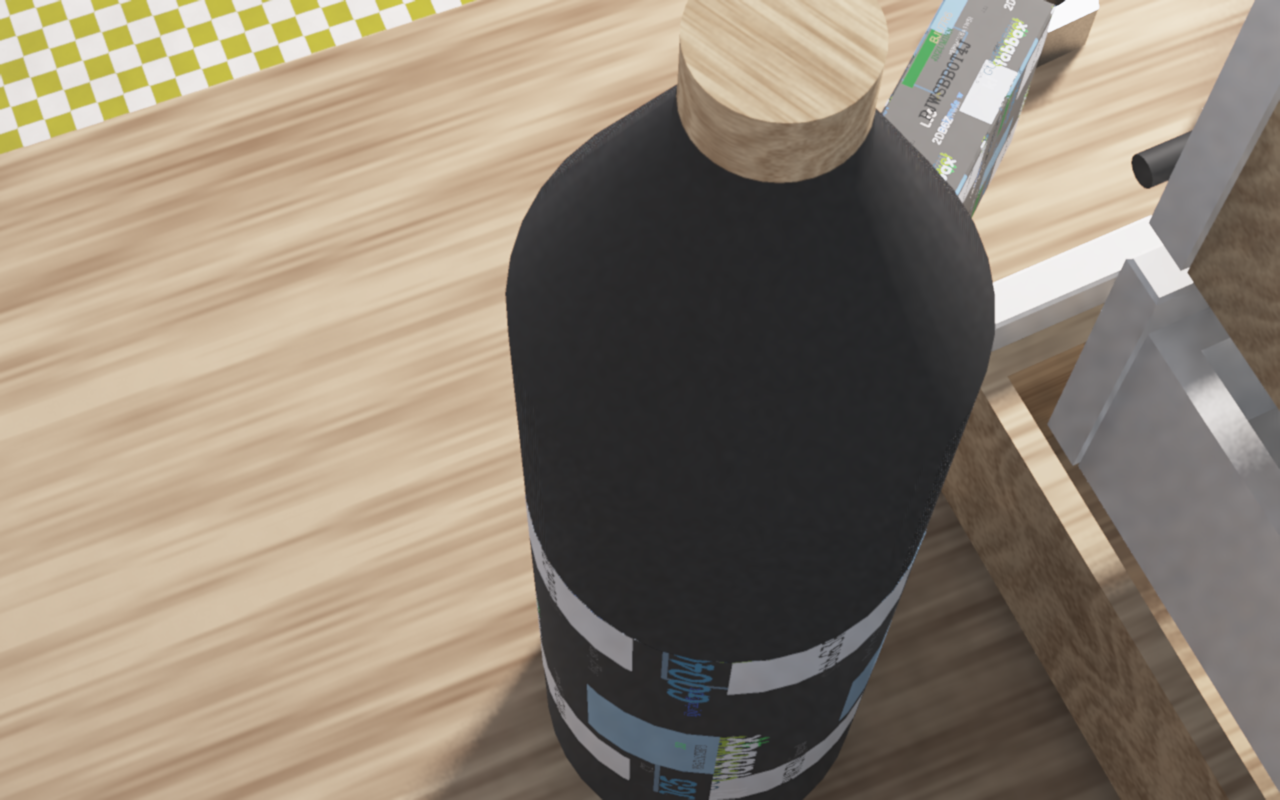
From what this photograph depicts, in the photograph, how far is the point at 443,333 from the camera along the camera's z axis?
24.13 inches

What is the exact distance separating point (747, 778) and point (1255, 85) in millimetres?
231

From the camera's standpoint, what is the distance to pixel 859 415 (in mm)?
328

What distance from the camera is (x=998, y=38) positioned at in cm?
57.2

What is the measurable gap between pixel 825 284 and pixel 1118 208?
1.148 feet

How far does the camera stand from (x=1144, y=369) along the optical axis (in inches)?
16.64

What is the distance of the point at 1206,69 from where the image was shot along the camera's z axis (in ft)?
2.158

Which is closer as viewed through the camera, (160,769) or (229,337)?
(160,769)

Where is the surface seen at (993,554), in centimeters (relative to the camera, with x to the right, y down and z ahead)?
(10.0, 4.4, 55.9)

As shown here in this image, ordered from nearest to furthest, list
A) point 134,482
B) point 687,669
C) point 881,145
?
point 881,145 < point 687,669 < point 134,482

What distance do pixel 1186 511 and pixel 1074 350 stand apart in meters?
0.102

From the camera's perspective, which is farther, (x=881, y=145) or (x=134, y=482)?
(x=134, y=482)

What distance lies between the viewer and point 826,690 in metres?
0.448

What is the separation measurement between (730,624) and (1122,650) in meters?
0.153

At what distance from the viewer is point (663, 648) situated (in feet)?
1.333

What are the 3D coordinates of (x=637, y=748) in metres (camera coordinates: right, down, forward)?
(-0.001, 0.085, 0.482)

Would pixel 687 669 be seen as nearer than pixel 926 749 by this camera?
Yes

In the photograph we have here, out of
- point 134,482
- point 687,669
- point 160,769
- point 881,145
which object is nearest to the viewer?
point 881,145

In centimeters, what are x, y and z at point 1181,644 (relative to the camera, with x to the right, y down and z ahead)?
(15.2, 6.9, 55.8)

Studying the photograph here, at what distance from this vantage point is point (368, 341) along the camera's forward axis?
0.611 m

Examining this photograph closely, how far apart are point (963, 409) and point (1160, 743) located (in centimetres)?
19.0

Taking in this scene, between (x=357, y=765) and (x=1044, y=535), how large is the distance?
0.200 m

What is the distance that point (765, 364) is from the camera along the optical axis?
31.7 centimetres
